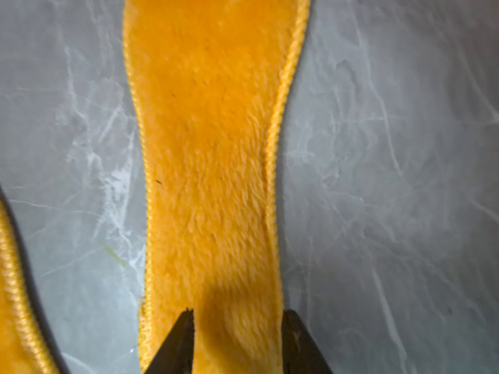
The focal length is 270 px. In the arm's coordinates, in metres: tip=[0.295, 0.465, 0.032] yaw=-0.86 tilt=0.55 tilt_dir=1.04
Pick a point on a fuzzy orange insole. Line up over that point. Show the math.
Fuzzy orange insole: at (216, 13)
Where the gripper would land: (243, 319)
Offset right in the picture ≈ -0.013 m
Offset up in the picture ≈ 0.114 m
Picture right, in the arm's axes = (cos(yaw), sin(yaw)) = (cos(-0.86), sin(-0.86)) = (0.652, -0.758)
Picture up, in the arm's axes = (-sin(yaw), cos(yaw)) = (0.758, 0.652)
Move = offset right × picture right + offset up × picture up = -0.013 × (0.652, -0.758) + 0.114 × (0.758, 0.652) = (0.078, 0.084) m
New position = tip + move = (0.295, 0.465) + (0.078, 0.084) = (0.373, 0.549) m
Length of the move = √(0.078² + 0.084²) = 0.115 m
Already lined up (within 0.02 m)? 0.115 ≥ 0.02, so no
